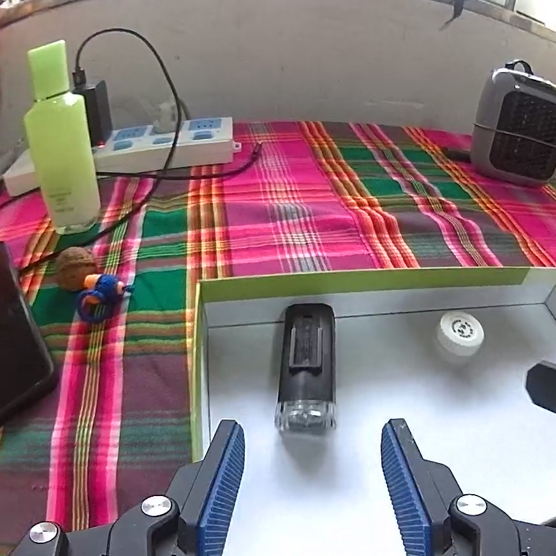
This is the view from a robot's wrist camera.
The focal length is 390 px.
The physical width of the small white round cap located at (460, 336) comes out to 1 inch.
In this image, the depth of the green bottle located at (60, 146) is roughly 9 inches.
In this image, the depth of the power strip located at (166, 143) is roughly 13 inches.
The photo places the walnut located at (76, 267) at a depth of 8 inches.
